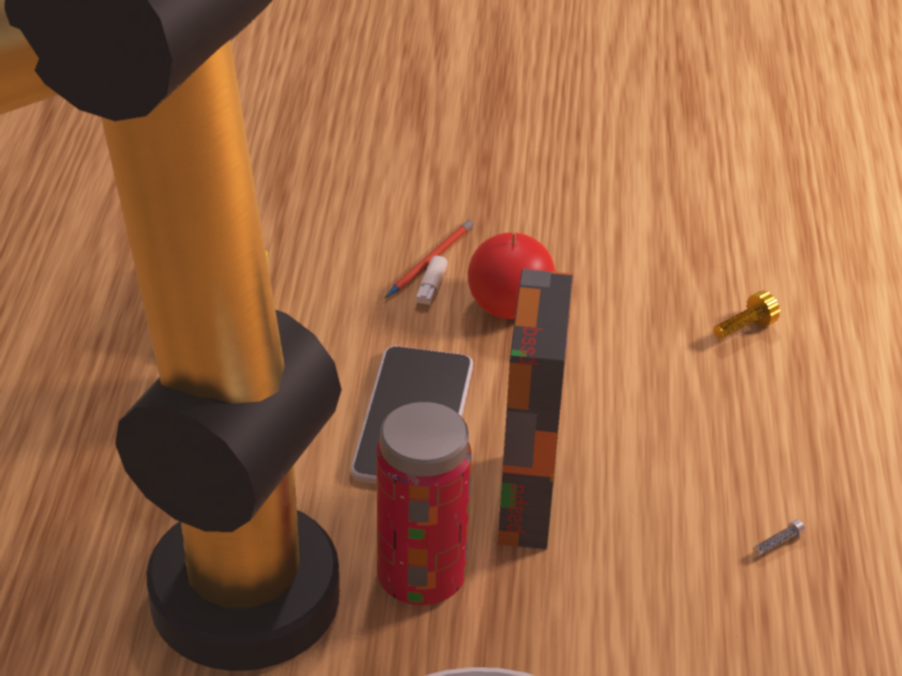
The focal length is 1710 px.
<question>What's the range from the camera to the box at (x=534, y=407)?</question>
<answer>1126 mm.</answer>
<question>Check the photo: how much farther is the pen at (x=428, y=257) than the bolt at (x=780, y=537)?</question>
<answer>235 mm.</answer>
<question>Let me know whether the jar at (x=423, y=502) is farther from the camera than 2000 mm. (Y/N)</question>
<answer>N.</answer>
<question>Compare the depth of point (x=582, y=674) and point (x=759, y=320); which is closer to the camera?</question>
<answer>Point (x=582, y=674).</answer>
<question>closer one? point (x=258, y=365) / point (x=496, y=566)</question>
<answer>Point (x=258, y=365).</answer>
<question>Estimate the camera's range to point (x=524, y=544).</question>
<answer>1213 mm.</answer>
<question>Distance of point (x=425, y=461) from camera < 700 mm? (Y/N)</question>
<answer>N.</answer>
